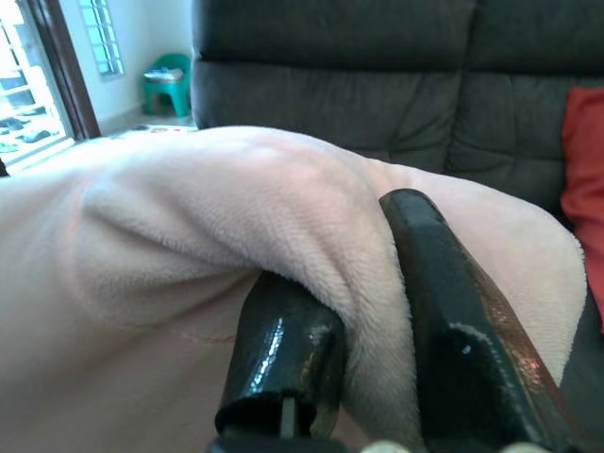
Determine whether the point at (397, 170) is positioned farther from the camera than the point at (48, 199).
yes

what depth is the point at (274, 239) at
In millimeters, please. Reply in plain English.
The point at (274, 239) has a depth from the camera of 60 millimetres.

How much distance lies between the point at (274, 239) and the point at (48, 199), point to point? In millimeters, please. Reply in plain English.
The distance of the point at (274, 239) from the point at (48, 199) is about 67 millimetres.

Where along the depth axis is the point at (14, 276), counting from the camera? In millimeters, please. Reply in plain English.
As far as I can tell, the point at (14, 276) is 88 millimetres from the camera.

How far is it from the point at (579, 82) over to the point at (397, 170)? In millimeters, please. Reply in plain English.
A string stretched from the point at (579, 82) to the point at (397, 170) would measure 977 millimetres.

Can you measure the point at (142, 383) to the point at (14, 276)? In millimeters, please. Reply in plain English.
Taking depth into account, the point at (142, 383) and the point at (14, 276) are 38 millimetres apart.

